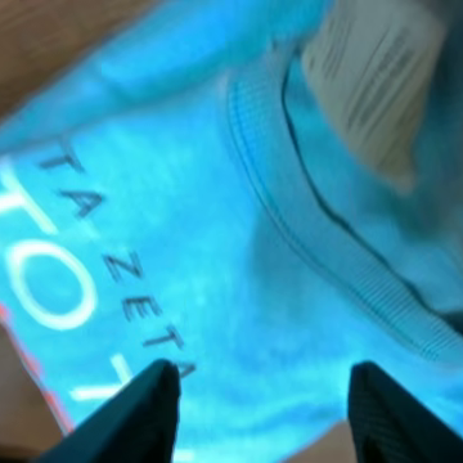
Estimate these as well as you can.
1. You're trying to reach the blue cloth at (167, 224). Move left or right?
left
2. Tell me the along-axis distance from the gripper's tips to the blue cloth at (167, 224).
5.7 centimetres
